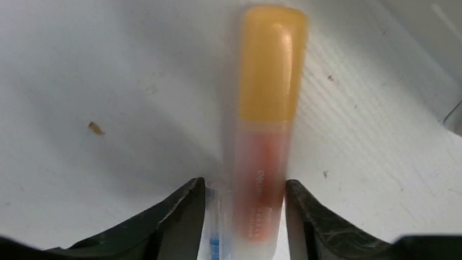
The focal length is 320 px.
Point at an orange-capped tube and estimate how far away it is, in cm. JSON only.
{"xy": [275, 29], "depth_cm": 11.6}
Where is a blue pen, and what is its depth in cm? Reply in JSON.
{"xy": [217, 199], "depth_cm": 15.6}
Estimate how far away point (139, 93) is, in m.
0.131
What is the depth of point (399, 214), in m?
0.176
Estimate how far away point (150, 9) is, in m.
0.120
